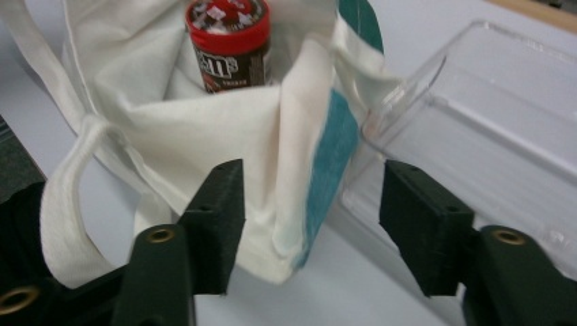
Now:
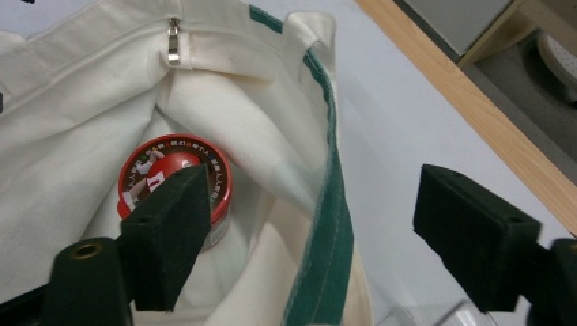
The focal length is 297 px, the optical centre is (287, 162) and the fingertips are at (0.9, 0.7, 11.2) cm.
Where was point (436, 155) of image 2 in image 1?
out of view
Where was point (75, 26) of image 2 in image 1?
out of view
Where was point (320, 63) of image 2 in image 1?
out of view
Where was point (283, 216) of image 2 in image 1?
[318, 29]
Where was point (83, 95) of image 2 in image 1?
[132, 5]
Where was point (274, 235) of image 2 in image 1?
[313, 45]
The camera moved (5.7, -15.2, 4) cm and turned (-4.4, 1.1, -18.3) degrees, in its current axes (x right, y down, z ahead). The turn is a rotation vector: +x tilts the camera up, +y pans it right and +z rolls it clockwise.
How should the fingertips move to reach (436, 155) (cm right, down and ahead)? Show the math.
In image 1: out of view, so can't triangulate
Estimated depth ≈ 31.3 cm
Right of the camera = (x - centre x) · depth / focal length = (436 - 287) · 31.3 / 297 = 15.7 cm
Down from the camera = (y - centre y) · depth / focal length = (155 - 162) · 31.3 / 297 = -0.7 cm
Offset = (right, down, depth) - fingertips = (15.7, -0.7, 31.3) - (0.9, 0.7, 11.2) = (14.8, -1.4, 20.1) cm
Between the fingers? no
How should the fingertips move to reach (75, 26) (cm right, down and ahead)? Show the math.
In image 1: out of view, so can't triangulate
Estimated depth ≈ 19.3 cm
Right of the camera ≈ -14.0 cm
Down from the camera ≈ -9.0 cm
Offset = (right, down, depth) - fingertips = (-14.0, -9.0, 19.3) - (0.9, 0.7, 11.2) = (-14.9, -9.7, 8.1) cm
Between the fingers? no
